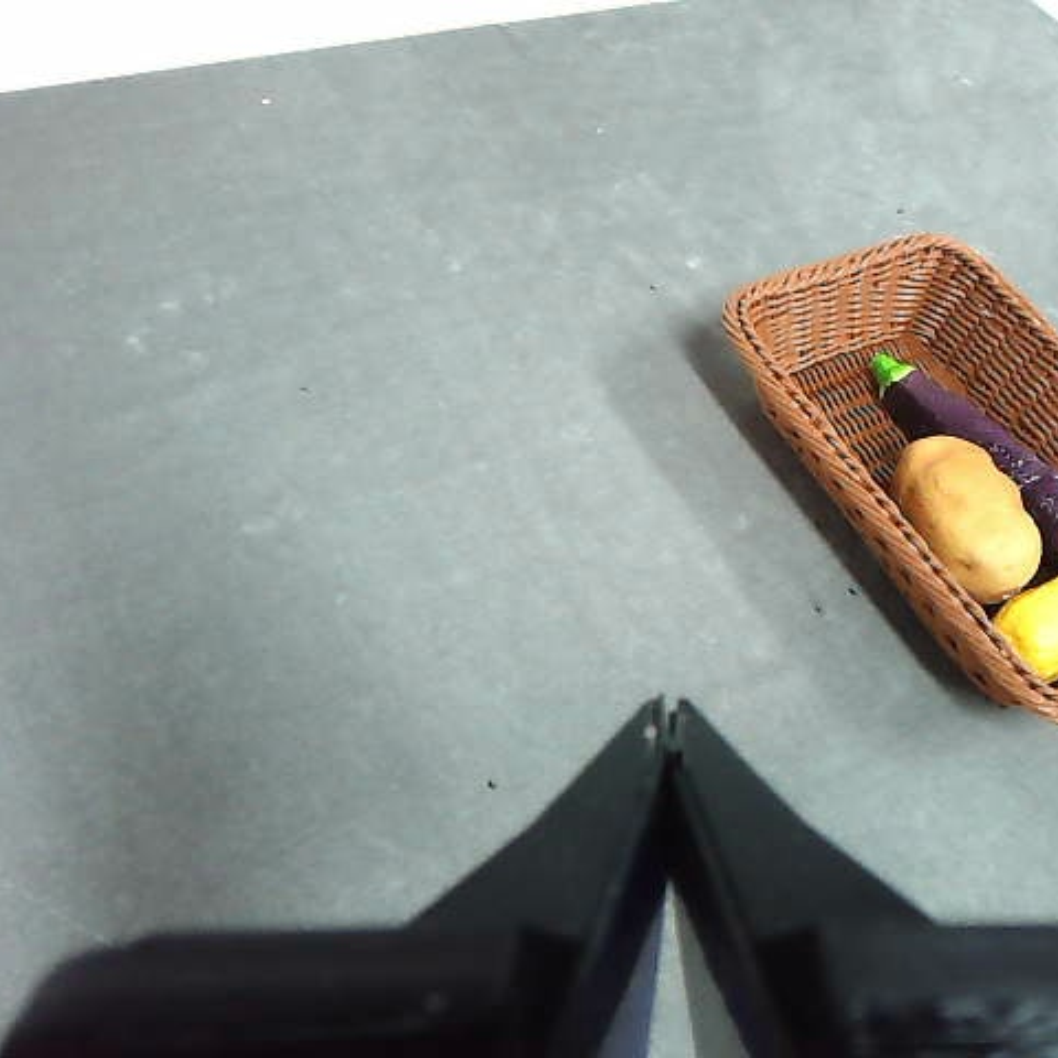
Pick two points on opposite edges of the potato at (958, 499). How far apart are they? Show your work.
Physical span ≈ 9.4 cm
Endpoints: (913, 441), (1025, 583)
Span in the image = sqrt((1025 - 913)^2 + (583 - 441)^2) = 181 px
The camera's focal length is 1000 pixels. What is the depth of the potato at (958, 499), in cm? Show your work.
Depth = focal length * physical span / span in the image = 1000 * 9.4 / 181 = 51.9 cm
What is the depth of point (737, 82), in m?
0.80
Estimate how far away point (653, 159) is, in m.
0.72
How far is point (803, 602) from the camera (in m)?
0.52
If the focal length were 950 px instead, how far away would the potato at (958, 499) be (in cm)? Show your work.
Depth = focal length * physical span / span in the image = 950 * 9.4 / 181 = 49.3 cm
